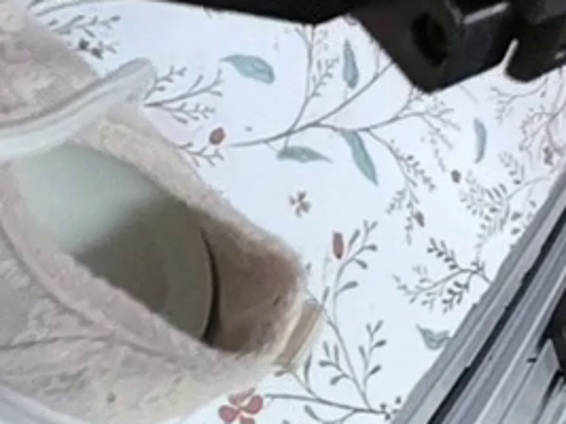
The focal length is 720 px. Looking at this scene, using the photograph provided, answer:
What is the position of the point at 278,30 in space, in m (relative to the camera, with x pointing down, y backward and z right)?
(-0.073, -0.286, -0.001)

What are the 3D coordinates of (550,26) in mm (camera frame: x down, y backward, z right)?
(-26, -94, 37)

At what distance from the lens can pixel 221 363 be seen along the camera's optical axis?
13.5 cm

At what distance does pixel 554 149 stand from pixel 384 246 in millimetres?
210

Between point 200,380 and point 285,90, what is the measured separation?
16.6 cm

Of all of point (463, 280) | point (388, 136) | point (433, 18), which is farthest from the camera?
point (463, 280)

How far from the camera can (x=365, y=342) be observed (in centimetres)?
29.3

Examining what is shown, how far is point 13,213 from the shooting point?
12.1 centimetres

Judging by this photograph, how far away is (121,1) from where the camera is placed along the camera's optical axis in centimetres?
23.3

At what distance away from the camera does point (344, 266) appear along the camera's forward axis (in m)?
0.291

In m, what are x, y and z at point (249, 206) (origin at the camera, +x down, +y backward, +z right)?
(-0.002, -0.260, -0.012)

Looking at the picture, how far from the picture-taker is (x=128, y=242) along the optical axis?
0.528 feet

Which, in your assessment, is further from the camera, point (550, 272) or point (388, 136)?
point (550, 272)

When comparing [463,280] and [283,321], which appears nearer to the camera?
[283,321]

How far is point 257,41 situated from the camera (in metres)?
0.277

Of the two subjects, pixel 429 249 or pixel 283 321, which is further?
pixel 429 249

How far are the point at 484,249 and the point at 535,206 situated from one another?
0.247 feet

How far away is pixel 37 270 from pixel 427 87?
74 millimetres

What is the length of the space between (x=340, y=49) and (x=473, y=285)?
138 millimetres

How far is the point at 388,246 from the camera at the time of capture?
31.4 cm

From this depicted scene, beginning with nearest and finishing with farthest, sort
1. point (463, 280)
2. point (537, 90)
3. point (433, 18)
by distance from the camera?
point (433, 18) < point (463, 280) < point (537, 90)

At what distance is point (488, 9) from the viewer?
0.299 ft

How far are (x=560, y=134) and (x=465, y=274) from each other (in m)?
0.177
